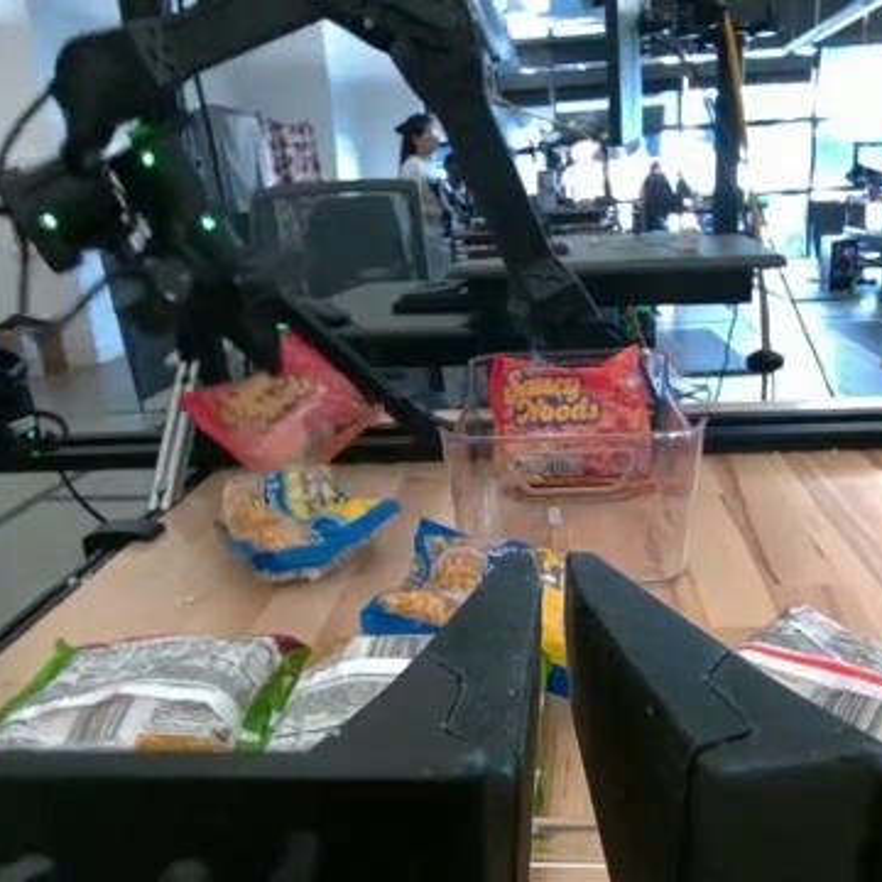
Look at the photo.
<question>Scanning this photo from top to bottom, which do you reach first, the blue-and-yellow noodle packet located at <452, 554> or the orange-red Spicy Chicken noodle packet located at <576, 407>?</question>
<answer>the orange-red Spicy Chicken noodle packet</answer>
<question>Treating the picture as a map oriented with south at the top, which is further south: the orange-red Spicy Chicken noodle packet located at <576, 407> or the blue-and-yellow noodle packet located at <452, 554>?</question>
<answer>the orange-red Spicy Chicken noodle packet</answer>
